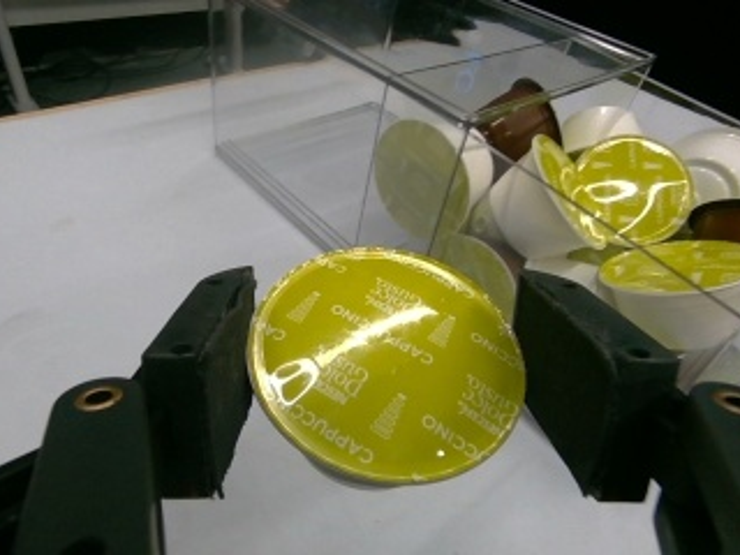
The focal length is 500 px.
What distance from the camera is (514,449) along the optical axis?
0.896 feet

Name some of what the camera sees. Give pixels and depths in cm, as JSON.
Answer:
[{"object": "yellow-lidded capsule", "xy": [385, 361], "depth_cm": 9.4}]

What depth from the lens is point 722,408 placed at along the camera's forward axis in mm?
68

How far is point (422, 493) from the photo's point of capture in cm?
24.3

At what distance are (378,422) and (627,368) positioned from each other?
3.9 centimetres

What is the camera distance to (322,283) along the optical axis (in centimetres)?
10.3

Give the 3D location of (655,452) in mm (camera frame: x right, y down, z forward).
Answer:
(41, 25, 75)

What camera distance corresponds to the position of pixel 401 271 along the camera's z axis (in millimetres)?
112

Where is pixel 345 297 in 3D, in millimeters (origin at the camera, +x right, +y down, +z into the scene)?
(-5, 4, 102)

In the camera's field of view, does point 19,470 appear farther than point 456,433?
No

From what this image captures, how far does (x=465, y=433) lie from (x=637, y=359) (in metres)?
0.030

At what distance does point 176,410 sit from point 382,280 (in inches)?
2.04

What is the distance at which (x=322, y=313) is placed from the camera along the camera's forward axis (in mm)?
97

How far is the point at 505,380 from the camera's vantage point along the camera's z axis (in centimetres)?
9.6

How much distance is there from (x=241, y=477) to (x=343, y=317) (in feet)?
0.514

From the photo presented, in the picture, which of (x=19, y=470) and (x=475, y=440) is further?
(x=475, y=440)

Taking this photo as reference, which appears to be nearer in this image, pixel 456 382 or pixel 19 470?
pixel 19 470

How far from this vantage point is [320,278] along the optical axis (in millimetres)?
104
